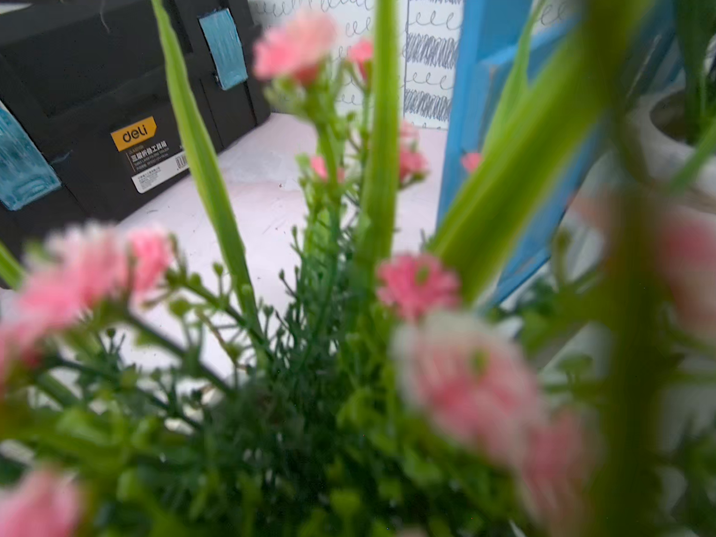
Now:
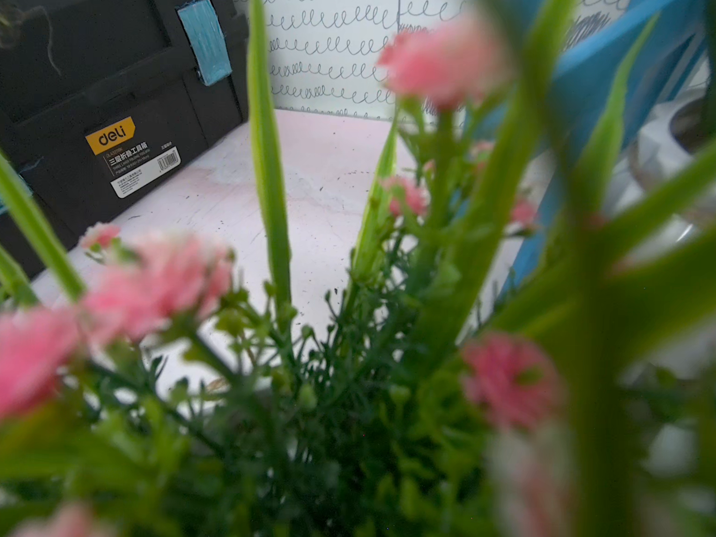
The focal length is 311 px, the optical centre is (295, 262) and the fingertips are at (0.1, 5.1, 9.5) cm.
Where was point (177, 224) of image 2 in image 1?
[192, 218]
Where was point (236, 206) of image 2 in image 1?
[249, 202]
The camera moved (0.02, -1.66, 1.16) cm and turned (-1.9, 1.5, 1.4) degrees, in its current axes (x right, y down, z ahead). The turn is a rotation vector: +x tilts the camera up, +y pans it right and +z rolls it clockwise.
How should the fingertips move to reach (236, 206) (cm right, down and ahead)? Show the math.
In image 1: (249, 202)
Lens distortion: small
Corrected for the turn = (249, 202) rotated by (1.9, -1.5, -1.4) degrees = (239, 192)
Disparity in y = 192 - 206 = -14 px
Pixels from centre = 192 - 262 = -70 px
Depth = (focal length * move down - pixels from centre * move ahead) / disparity = (311 * (-1.66) - (-70) * 1.16) / (-14) = (-516.26 - (-81.2)) / (-14) = -435.06 / (-14) = 31.1 cm
Right of the camera: about -6.0 cm
Down from the camera: about -5.2 cm
Offset = (right, down, depth) - fingertips = (-6.0, -5.2, 31.1) - (0.1, 5.1, 9.5) = (-6.1, -10.3, 21.6) cm
Between the fingers? no
